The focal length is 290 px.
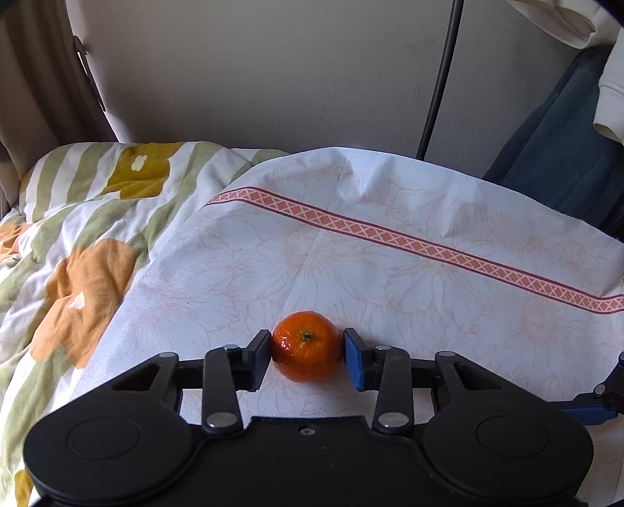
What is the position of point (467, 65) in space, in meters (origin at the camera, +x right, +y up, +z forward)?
(0.337, 0.431, 0.425)

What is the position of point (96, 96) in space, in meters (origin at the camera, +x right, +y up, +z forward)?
(-0.844, 0.698, 0.773)

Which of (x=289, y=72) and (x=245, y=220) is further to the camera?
(x=289, y=72)

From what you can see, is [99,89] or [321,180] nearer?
[321,180]

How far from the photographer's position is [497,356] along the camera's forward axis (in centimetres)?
15.6

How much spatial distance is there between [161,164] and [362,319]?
1.966 ft

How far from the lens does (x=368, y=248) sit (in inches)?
8.36

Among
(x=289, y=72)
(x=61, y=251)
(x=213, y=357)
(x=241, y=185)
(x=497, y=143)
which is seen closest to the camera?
(x=213, y=357)

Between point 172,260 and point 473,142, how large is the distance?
68.6cm

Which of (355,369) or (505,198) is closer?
(355,369)

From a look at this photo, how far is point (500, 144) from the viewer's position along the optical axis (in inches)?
21.06

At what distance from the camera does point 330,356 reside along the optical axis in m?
0.143

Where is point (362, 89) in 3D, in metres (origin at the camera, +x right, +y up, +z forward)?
(0.128, 0.423, 0.575)

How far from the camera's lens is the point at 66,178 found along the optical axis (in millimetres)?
592

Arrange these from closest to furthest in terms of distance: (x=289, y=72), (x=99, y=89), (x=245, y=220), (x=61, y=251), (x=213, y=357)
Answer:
1. (x=213, y=357)
2. (x=245, y=220)
3. (x=61, y=251)
4. (x=289, y=72)
5. (x=99, y=89)

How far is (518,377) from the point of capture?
0.145 m

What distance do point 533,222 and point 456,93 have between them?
504mm

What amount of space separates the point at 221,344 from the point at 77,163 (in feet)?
2.710

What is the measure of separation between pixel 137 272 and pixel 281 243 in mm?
358

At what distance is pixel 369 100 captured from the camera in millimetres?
592

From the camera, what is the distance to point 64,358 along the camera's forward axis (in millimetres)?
332

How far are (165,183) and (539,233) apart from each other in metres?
0.638

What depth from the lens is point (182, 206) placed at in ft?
1.636
